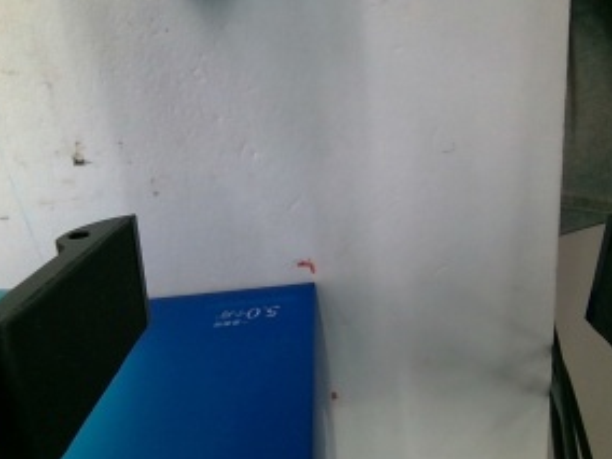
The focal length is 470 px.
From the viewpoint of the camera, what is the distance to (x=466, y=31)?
22.4cm

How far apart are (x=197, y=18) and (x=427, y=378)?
25.0 centimetres

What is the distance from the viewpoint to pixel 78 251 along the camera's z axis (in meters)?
0.08

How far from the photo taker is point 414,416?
1.031 feet

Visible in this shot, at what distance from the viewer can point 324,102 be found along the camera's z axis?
0.24 metres

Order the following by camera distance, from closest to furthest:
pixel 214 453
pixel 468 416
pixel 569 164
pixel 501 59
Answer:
pixel 214 453 < pixel 501 59 < pixel 468 416 < pixel 569 164

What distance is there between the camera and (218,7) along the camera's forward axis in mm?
223

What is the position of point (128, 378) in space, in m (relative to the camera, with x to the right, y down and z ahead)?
(-0.079, 0.067, 0.213)

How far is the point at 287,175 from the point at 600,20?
0.874 ft

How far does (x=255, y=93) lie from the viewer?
23.8cm

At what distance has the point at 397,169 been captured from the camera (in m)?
0.25

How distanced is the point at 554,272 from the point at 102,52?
0.905 feet

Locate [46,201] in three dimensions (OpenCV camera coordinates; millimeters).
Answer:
(-142, -15, 262)

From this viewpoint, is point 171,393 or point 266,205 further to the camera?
point 266,205

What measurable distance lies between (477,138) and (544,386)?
0.579ft

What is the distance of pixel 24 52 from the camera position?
0.23 meters

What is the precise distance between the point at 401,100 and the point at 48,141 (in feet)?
0.61

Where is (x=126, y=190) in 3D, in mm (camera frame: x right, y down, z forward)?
(-98, -21, 259)

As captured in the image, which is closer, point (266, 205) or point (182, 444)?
point (182, 444)

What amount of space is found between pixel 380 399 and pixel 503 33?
0.757 ft

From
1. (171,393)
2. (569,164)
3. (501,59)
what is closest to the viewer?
(171,393)

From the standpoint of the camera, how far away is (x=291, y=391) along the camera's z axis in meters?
0.19

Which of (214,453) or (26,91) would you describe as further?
(26,91)
